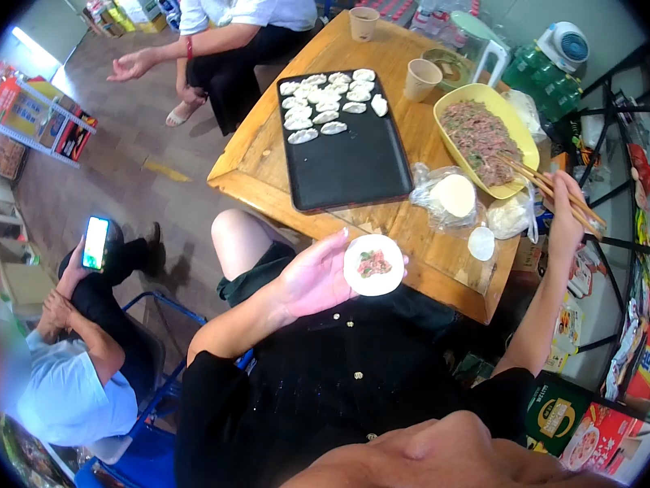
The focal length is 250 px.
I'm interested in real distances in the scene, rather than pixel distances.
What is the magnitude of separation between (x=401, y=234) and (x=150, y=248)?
115.8cm

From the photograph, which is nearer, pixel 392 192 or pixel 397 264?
pixel 397 264

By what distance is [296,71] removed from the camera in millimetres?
486

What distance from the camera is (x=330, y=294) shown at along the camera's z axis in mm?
308

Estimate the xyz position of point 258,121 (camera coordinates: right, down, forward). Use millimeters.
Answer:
(-142, -259, 470)

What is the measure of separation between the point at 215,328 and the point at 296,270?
17.6 cm

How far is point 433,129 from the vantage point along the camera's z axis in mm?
470

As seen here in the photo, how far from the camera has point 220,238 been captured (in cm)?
53.7

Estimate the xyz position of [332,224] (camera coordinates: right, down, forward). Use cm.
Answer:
(1.3, -3.5, 44.8)

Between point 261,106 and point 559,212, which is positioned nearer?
point 559,212

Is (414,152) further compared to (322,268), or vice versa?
(414,152)

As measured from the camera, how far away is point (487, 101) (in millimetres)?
412

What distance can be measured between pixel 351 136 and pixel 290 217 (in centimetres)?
20.1

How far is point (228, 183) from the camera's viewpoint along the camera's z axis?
0.45 meters

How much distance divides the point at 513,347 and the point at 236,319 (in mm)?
472

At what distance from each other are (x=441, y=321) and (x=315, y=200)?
399 mm

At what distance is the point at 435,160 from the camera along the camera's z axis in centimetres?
46.3

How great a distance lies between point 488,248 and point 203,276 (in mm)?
1112

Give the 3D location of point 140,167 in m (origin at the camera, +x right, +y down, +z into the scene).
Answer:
(-1.096, -0.460, 1.132)

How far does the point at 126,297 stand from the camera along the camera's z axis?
39.51 inches

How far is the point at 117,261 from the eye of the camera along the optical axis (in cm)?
80.0
